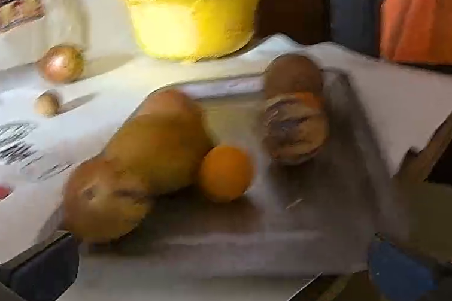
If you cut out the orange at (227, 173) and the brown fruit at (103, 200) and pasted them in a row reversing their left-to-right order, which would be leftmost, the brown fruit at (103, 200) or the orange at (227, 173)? the orange
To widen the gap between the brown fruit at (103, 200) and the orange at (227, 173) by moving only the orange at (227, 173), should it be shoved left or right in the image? right
